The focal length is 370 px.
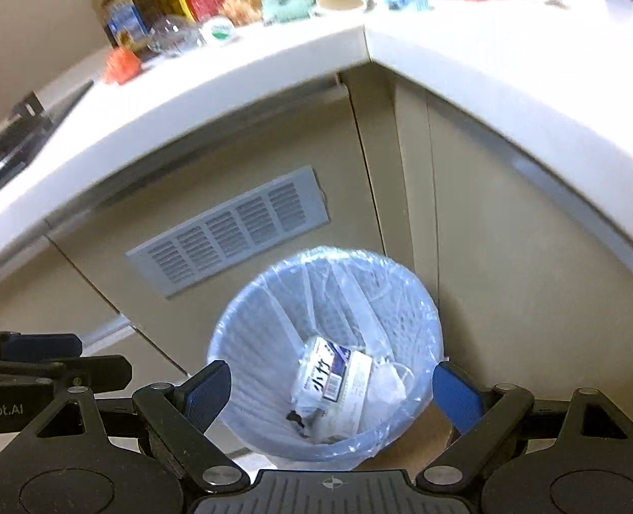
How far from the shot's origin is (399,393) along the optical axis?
0.466 meters

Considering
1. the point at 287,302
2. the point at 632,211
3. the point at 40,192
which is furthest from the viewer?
the point at 287,302

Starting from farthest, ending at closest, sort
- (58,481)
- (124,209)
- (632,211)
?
(124,209) → (632,211) → (58,481)

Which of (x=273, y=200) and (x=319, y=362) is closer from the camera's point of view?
(x=273, y=200)

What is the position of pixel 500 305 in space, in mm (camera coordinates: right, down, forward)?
(172, 44, 322)

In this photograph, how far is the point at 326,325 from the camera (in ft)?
1.641

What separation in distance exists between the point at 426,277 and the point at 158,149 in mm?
385

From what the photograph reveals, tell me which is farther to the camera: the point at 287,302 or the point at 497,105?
the point at 287,302

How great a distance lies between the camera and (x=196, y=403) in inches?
3.88

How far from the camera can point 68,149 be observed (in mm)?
299

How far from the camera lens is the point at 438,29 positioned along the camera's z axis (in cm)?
23.9

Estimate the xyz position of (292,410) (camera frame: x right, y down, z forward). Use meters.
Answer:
(-0.033, 0.199, 0.461)

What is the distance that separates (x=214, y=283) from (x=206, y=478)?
1.358ft

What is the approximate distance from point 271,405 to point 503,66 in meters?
0.431

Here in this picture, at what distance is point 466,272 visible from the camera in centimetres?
37.5

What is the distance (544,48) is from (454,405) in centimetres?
22.9

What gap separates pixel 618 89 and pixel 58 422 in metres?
0.265

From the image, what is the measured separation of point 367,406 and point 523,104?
0.395 metres

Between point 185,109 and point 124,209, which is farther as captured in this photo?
point 124,209

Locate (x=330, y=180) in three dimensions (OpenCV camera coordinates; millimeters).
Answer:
(15, -85, 414)

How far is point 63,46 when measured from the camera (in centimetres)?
61.0

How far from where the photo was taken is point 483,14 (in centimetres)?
25.8

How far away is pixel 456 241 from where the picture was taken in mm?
372
